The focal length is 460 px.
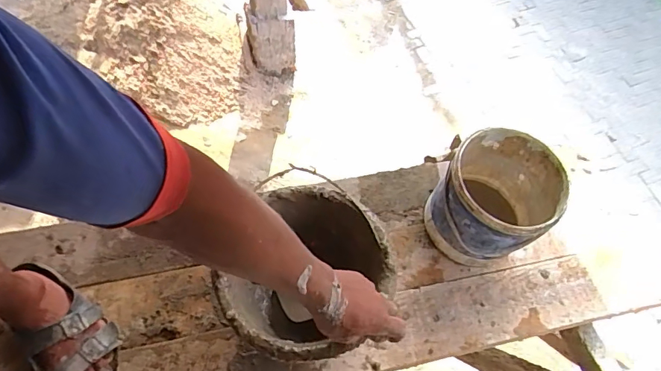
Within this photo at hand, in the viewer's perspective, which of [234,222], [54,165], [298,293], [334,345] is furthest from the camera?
[334,345]

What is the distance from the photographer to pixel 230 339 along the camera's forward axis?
73.0cm

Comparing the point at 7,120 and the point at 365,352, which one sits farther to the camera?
the point at 365,352

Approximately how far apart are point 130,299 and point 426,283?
504 mm

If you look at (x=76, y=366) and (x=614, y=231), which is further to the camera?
(x=614, y=231)

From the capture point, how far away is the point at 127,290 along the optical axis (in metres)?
0.761

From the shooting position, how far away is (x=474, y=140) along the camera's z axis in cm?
74.8

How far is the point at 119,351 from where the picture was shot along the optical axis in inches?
27.87

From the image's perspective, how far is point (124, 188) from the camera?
10.29 inches

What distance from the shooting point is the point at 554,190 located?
75.1 cm

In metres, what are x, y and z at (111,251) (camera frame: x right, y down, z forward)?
(-0.374, 0.113, 0.778)

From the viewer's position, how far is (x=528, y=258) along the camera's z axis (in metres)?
0.837

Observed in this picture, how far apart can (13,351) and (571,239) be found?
37.99 inches

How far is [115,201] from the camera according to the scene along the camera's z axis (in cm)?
26.1

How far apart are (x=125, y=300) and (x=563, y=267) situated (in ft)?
2.508

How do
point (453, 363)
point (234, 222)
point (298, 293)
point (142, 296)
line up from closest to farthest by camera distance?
point (234, 222) → point (298, 293) → point (142, 296) → point (453, 363)

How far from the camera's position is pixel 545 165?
746mm

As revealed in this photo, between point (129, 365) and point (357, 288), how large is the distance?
423mm

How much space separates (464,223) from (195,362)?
18.69 inches

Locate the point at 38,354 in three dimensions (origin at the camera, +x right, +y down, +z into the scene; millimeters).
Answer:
(-421, 244, 656)

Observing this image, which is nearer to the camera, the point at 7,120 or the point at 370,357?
the point at 7,120

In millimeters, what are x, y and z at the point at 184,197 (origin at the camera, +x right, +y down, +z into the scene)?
(-96, 8, 300)

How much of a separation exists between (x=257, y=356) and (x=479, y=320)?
0.373 m
